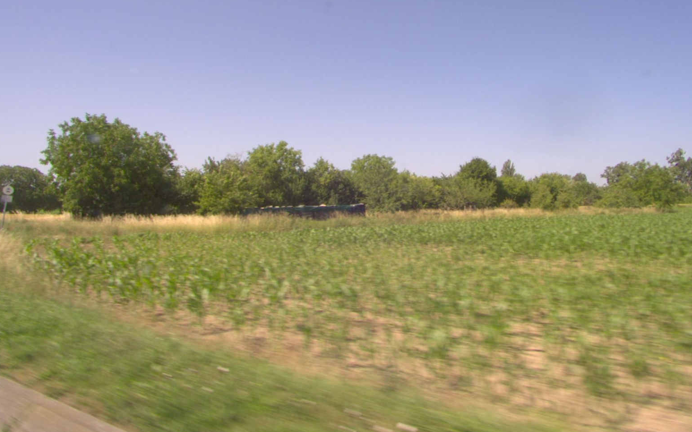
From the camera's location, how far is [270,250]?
16.2m

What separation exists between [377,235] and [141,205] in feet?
100

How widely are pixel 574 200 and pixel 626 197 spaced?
1783 cm

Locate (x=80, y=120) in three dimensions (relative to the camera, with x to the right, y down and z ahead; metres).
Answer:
(-25.72, -8.91, 43.70)

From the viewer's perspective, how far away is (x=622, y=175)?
77.3 m

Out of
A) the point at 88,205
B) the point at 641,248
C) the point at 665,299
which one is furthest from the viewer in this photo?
the point at 88,205

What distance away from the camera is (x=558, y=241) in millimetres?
19144

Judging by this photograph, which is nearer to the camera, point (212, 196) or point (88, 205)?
point (212, 196)

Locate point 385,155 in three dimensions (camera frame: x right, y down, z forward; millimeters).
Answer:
(5996, -8691, 65725)

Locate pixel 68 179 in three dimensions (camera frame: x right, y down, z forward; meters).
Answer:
(-26.40, -3.41, 43.12)

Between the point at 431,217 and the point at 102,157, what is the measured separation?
32415 millimetres

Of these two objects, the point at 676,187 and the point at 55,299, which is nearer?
the point at 55,299

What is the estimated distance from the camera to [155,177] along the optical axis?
151 feet

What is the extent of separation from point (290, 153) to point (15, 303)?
51.7 meters

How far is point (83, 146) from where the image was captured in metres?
42.4

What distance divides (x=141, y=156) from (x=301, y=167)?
1943 centimetres

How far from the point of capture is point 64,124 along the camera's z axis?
43.9 meters

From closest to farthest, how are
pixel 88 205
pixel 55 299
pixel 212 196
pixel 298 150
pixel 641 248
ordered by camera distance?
pixel 55 299
pixel 641 248
pixel 212 196
pixel 88 205
pixel 298 150

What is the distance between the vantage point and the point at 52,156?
43623 mm

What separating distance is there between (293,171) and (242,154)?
7375mm

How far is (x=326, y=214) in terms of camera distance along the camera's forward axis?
37036 millimetres

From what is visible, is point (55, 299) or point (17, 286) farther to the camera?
point (17, 286)

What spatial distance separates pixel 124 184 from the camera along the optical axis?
145 ft
